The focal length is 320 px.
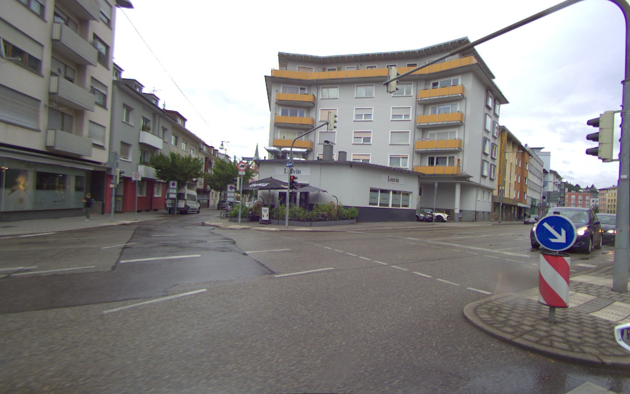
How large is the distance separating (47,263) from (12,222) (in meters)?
12.4

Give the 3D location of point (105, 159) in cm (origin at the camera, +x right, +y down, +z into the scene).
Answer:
(-1595, -290, 2427)

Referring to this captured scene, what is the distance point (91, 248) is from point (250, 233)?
6576mm

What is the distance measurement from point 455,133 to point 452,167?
156 inches

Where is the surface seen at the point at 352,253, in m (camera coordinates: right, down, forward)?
(1.05, 1.54, 9.58)

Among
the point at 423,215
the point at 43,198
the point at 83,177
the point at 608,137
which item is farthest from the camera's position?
the point at 423,215

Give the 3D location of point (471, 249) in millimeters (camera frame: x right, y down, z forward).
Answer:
(5422, 1690, 11370)

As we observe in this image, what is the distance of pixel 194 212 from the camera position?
32904mm

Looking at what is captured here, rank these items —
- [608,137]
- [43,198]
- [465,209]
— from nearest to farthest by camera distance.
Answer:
[608,137], [43,198], [465,209]

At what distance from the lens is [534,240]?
4097mm

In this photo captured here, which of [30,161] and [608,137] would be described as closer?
[608,137]

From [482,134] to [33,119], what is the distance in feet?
138

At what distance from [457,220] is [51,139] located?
113 ft

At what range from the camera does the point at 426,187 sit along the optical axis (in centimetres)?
4145

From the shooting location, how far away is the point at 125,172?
2748 cm

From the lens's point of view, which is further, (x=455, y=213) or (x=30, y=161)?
(x=455, y=213)

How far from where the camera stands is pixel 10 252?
8.05 m

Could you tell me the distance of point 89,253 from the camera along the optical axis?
27.4ft

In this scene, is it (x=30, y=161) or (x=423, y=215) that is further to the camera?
(x=423, y=215)

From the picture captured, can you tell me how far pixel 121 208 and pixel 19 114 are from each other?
13.4 meters

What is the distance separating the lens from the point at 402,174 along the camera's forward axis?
27242 millimetres

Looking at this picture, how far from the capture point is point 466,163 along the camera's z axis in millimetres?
35298

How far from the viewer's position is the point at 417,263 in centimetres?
831
